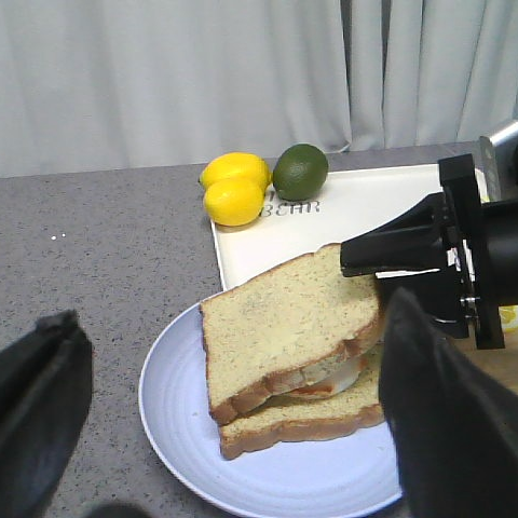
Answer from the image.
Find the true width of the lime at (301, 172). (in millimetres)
68 mm.
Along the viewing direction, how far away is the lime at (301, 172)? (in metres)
0.648 m.
